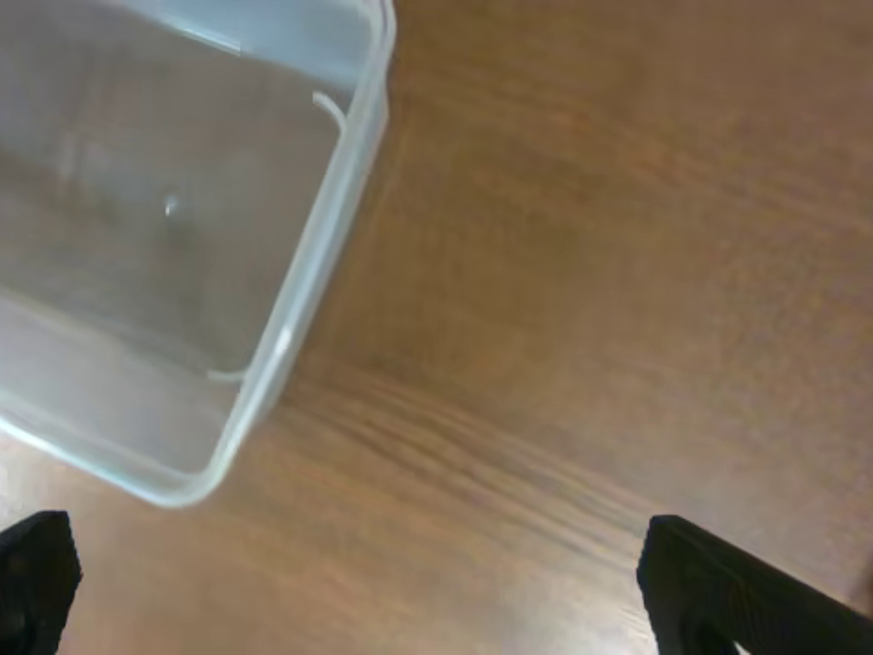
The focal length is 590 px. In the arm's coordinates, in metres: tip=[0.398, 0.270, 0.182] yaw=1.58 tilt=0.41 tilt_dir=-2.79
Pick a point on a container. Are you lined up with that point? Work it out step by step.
Container: at (71, 166)
Going straight down, the gripper lands at: (410, 381)
Error right in the image ≈ -0.175 m
Error up in the image ≈ 0.107 m
Image right, in the arm's axes = (cos(yaw), sin(yaw)) = (cos(1.58), sin(1.58)) = (-0.009, 1.000)
Image up, in the arm's axes = (-sin(yaw), cos(yaw)) = (-1.000, -0.009)
Move = error right * image right + error up * image up = -0.175 * (-0.009, 1.000) + 0.107 * (-1.000, -0.009) = (-0.105, -0.176) m
Goal = tip + move = (0.398, 0.270) + (-0.105, -0.176) = (0.293, 0.094) m
Length of the move = sqrt((-0.105)^2 + (-0.176)^2) = 0.205 m
Lined up (within 0.02 m)? 0.205 >= 0.02, so no
